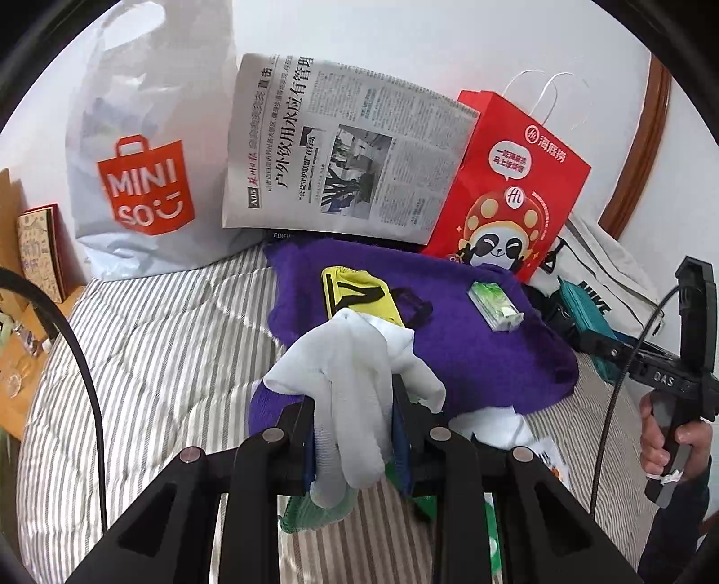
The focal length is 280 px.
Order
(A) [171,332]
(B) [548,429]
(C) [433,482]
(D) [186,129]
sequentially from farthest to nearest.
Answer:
(B) [548,429], (A) [171,332], (D) [186,129], (C) [433,482]

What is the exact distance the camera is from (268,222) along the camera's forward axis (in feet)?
0.810

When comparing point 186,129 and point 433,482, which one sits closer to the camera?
point 433,482

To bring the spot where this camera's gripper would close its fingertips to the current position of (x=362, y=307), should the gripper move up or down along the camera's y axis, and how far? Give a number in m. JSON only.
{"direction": "up", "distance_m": 0.039}

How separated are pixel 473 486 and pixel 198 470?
7.2 centimetres

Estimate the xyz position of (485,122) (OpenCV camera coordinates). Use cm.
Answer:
(15.5, -22.6, 24.6)

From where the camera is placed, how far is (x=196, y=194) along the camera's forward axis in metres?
0.200

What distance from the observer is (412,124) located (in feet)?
0.823

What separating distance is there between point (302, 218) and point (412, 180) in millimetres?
137

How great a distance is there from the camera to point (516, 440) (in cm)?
19.8

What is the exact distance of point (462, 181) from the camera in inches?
11.95

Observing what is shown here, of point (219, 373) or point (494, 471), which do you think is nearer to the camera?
point (494, 471)

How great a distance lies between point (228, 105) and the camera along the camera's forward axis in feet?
0.568

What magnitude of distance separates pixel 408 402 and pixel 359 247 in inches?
9.99

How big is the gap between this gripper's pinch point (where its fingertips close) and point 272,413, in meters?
0.067

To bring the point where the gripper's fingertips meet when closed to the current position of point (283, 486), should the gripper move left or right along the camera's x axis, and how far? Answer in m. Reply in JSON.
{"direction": "left", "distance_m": 0.020}

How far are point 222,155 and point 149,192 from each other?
0.072m

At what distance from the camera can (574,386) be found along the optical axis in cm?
25.2

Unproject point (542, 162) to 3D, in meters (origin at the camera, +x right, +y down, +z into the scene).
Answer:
(0.265, -0.212, 0.282)

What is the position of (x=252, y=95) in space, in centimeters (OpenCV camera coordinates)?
(-10.1, -21.3, 19.6)

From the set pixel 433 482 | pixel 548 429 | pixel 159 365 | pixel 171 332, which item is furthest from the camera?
pixel 548 429

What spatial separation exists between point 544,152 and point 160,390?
1.703ft

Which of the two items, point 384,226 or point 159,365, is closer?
point 159,365

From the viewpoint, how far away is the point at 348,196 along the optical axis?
295 mm

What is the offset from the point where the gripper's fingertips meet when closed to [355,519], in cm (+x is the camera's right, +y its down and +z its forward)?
(0.0, 10.7, 2.0)

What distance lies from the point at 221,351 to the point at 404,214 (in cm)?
25.8

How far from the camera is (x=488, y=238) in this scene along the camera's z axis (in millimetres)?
358
